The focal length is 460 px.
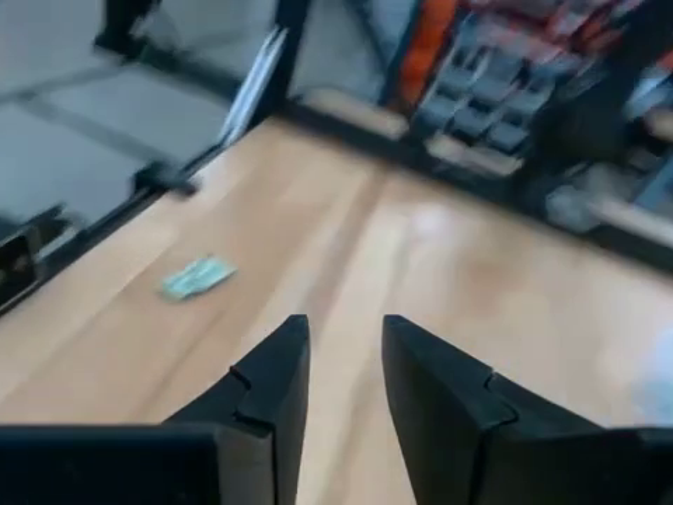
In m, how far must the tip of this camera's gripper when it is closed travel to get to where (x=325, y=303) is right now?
0.26

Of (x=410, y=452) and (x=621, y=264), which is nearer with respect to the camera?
(x=410, y=452)

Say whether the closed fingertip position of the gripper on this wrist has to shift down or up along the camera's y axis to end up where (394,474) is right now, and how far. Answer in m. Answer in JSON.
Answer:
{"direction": "down", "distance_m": 0.112}

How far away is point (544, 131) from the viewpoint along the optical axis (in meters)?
0.53

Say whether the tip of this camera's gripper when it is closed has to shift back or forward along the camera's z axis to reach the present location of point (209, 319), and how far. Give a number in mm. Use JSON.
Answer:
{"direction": "forward", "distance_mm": 207}

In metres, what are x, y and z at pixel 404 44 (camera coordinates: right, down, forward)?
(0.342, -1.062, 2.340)

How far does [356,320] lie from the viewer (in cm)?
36.2

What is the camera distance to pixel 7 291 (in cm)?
26.2

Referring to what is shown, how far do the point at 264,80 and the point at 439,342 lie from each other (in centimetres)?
52.6

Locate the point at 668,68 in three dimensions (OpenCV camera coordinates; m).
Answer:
(1.280, -0.715, 1.852)

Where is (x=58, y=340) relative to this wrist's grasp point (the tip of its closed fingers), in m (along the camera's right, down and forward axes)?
(-0.176, 0.036, 0.158)

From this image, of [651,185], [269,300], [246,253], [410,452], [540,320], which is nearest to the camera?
[410,452]

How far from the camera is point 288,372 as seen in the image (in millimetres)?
73

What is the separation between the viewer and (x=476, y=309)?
417mm

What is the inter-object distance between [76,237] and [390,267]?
272 mm

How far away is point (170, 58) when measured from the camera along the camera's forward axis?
0.64m

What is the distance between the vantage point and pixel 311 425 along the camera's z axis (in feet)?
0.91

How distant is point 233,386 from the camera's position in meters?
0.07

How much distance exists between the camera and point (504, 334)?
402mm

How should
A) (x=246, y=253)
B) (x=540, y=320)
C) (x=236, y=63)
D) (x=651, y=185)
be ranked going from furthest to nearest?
1. (x=651, y=185)
2. (x=236, y=63)
3. (x=540, y=320)
4. (x=246, y=253)

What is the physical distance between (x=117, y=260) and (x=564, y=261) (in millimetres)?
475

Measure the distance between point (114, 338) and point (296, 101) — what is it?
0.46 metres

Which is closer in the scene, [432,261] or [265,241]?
[265,241]

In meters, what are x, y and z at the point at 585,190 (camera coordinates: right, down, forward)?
(0.313, -0.079, 0.597)

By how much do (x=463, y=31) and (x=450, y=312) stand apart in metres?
2.08

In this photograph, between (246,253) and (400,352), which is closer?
(400,352)

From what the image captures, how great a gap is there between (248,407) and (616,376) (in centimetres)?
42.9
